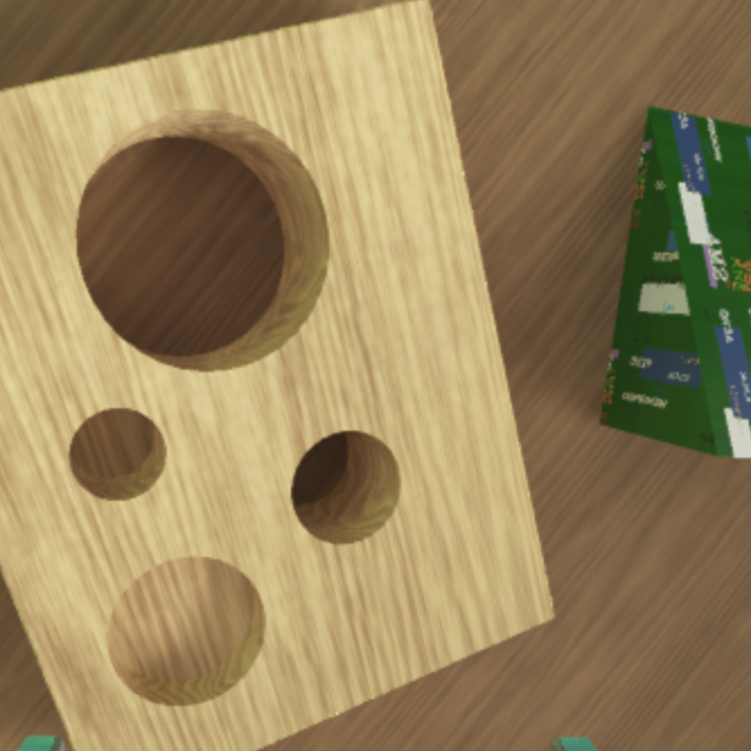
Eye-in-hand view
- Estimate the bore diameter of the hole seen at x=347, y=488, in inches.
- About 1.0 in.
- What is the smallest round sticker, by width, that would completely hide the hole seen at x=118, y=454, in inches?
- About 0.7 in.
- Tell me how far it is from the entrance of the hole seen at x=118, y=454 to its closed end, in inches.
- About 0.7 in.
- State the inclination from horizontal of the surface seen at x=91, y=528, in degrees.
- About 0°.
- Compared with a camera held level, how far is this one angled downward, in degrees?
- About 67°.
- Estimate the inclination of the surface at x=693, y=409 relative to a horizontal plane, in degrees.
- About 90°.
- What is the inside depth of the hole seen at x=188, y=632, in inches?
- About 0.4 in.
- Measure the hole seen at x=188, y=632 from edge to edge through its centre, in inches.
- About 1.3 in.
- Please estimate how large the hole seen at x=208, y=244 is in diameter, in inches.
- About 1.9 in.
